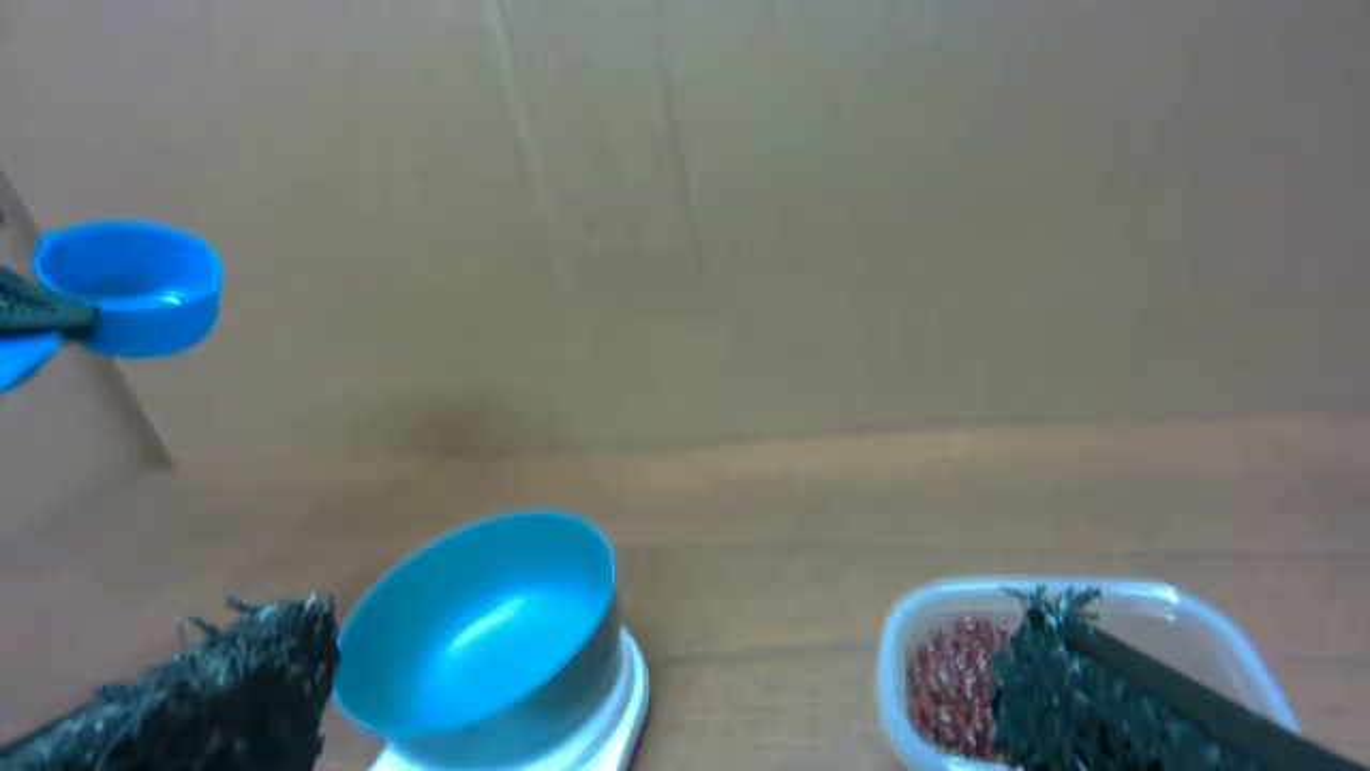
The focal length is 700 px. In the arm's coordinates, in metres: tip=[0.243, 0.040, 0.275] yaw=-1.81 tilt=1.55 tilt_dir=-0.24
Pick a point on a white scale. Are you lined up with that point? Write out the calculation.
White scale: pixel (621, 714)
Where the gripper would land if lowered vertically: below the picture
Offset right in the picture: about -0.091 m
Offset up in the picture: about 0.209 m
Picture right, in the arm's axes = (cos(yaw), sin(yaw)) = (cos(-1.81), sin(-1.81)) = (-0.237, -0.972)
Picture up, in the arm's axes = (-sin(yaw), cos(yaw)) = (0.972, -0.237)
Move = offset right * picture right + offset up * picture up = -0.091 * (-0.237, -0.972) + 0.209 * (0.972, -0.237) = (0.225, 0.039) m
New position = tip + move = (0.243, 0.040) + (0.225, 0.039) = (0.468, 0.079) m
Distance to move = sqrt(0.225^2 + 0.039^2) = 0.228 m
Lined up (within 0.02 m)? 0.228 >= 0.02, so no
